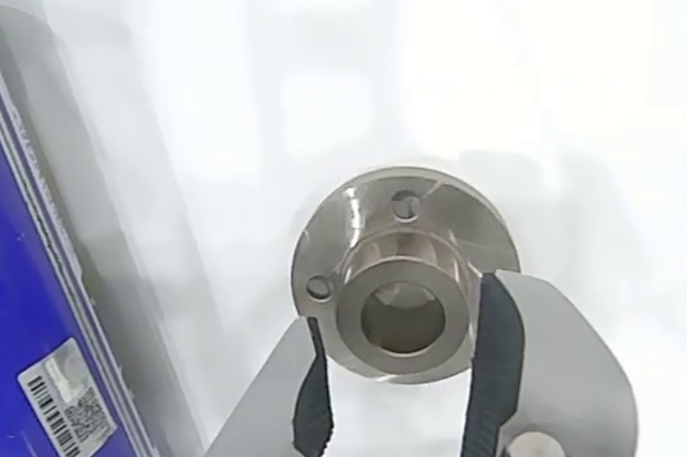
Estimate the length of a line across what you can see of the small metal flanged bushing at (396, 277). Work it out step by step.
Actual size ~ 5.0 cm
Edges: (349, 370), (449, 175)
Size in the image = sqrt((449 - 349)**2 + (370 - 175)**2) = 219 px
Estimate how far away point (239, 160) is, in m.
0.147
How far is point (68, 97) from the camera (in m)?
0.141
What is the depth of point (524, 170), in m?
0.146
